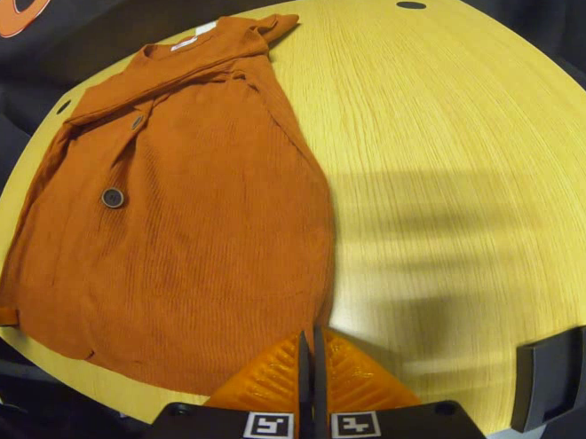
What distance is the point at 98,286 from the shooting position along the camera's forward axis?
19.5 centimetres

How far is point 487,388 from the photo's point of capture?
10.5cm

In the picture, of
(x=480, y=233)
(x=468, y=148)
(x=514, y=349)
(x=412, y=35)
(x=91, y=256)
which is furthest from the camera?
(x=412, y=35)

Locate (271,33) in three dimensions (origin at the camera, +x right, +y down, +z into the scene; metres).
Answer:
(-0.036, -0.302, 0.326)

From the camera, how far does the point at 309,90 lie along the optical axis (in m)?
0.256

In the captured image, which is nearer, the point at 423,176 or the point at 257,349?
the point at 257,349

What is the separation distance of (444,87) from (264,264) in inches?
9.47

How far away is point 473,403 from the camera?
10.3cm

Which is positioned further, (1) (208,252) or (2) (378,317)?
(1) (208,252)

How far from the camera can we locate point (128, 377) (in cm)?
15.8

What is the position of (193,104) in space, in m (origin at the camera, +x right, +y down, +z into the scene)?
(-0.116, -0.148, 0.288)

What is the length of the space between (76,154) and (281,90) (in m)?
0.318

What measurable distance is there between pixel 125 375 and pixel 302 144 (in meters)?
0.250

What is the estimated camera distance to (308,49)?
30.5 centimetres

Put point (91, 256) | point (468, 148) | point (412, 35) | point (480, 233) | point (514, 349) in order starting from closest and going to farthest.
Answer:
1. point (514, 349)
2. point (480, 233)
3. point (468, 148)
4. point (91, 256)
5. point (412, 35)

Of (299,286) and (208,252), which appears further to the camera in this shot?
(208,252)

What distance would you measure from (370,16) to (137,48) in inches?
22.73

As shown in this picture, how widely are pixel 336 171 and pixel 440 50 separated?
24.3 cm

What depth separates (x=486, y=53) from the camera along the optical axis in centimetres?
23.0

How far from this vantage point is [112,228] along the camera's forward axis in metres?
0.221

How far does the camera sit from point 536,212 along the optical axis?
0.466 ft

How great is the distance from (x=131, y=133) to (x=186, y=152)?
0.107 metres

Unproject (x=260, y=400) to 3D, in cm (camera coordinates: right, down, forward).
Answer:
(-1.3, 7.3, 8.2)
